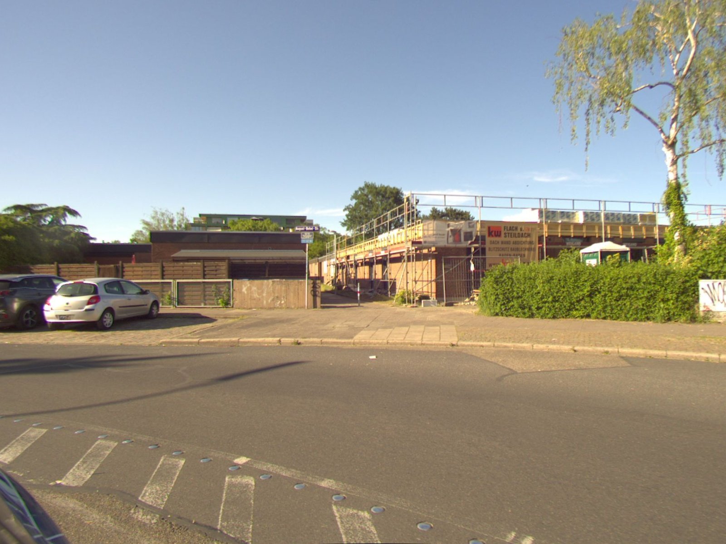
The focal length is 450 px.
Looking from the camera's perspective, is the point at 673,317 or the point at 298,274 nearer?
the point at 673,317

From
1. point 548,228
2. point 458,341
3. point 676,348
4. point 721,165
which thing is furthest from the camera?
point 548,228

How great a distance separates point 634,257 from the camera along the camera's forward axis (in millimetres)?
12981

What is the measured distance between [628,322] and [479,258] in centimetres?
799

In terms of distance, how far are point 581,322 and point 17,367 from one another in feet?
39.0

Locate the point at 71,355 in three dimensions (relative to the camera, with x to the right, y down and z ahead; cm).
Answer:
(-570, 158, 906)

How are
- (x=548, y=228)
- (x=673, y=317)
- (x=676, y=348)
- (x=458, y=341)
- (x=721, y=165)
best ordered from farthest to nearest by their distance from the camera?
(x=548, y=228)
(x=721, y=165)
(x=673, y=317)
(x=458, y=341)
(x=676, y=348)

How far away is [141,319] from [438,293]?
11.4m

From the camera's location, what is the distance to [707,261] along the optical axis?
1192 centimetres

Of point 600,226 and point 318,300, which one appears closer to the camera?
point 318,300

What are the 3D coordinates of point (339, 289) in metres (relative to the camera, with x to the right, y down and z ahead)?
(-1.85, 1.37, 36.46)

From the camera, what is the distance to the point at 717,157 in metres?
15.6

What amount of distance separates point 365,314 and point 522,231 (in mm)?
8551

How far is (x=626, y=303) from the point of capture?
12.2 metres

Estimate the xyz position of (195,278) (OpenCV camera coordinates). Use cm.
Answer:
(-691, 25, 1902)

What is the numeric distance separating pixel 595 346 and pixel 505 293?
17.4ft

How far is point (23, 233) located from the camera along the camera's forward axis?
2269 centimetres

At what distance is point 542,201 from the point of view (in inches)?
765

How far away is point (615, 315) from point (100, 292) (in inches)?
581

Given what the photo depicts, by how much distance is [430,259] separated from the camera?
19673 millimetres

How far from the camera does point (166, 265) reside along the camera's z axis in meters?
19.4

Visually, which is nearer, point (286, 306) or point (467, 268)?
point (286, 306)

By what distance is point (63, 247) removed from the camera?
27.3m
